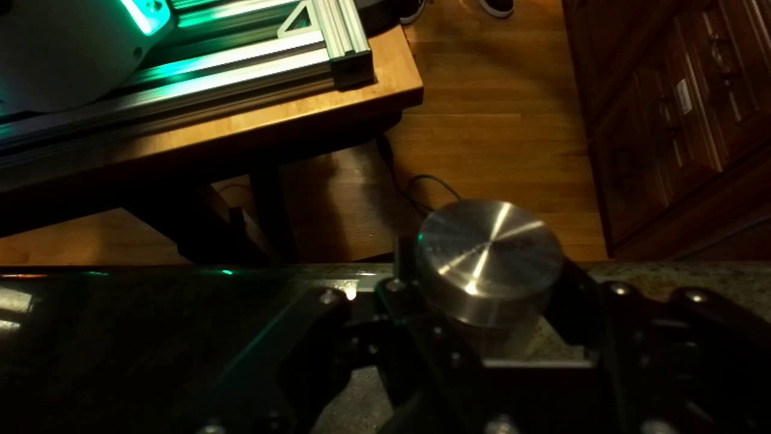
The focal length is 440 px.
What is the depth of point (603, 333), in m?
0.097
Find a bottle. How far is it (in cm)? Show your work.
Location: (482, 314)
Opposite edges: (416, 240), (547, 304)
Apparent size = √((547 − 416)² + (304 − 240)²) = 146 px
Real size ≈ 4.4 cm
Depth = focal length × real size / apparent size = 440 × 4.4 / 146 = 13.3 cm
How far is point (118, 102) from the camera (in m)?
0.371
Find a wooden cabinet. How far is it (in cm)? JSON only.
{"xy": [662, 133], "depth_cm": 97.5}
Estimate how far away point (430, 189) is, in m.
1.375
